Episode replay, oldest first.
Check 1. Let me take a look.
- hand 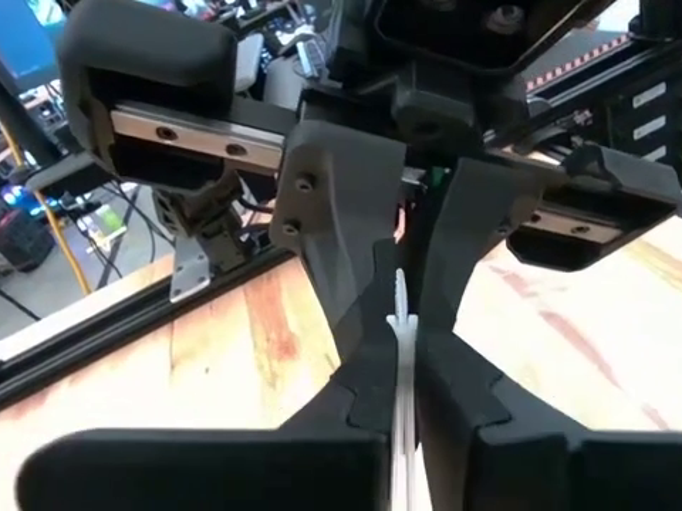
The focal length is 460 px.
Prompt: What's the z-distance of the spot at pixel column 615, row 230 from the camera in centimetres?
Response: Approximately 16.2cm

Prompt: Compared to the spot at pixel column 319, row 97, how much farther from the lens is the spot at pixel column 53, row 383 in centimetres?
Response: Approximately 39.2cm

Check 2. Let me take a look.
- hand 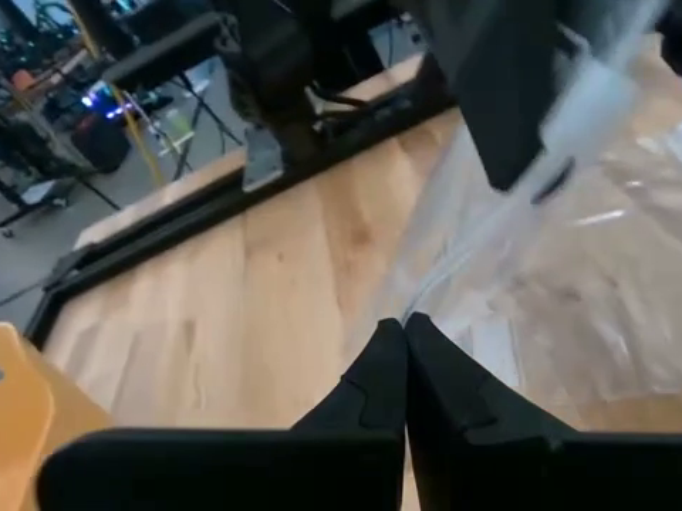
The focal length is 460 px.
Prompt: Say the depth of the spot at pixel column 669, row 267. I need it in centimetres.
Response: Approximately 25.6cm

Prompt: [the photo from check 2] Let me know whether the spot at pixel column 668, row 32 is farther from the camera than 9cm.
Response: Yes

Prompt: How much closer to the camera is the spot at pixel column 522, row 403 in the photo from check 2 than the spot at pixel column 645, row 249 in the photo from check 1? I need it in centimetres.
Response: 26.7cm

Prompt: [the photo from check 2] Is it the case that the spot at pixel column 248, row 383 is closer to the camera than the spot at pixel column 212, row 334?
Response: Yes

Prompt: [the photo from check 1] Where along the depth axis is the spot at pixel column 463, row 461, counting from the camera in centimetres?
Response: Approximately 6.4cm

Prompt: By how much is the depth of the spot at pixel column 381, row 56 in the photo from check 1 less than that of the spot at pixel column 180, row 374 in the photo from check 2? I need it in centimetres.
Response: 25.4cm

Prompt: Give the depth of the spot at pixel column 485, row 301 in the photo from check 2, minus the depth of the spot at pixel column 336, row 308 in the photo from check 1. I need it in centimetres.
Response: 16.0cm

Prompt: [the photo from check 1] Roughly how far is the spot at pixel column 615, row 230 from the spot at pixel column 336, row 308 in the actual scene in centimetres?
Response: Approximately 10.7cm

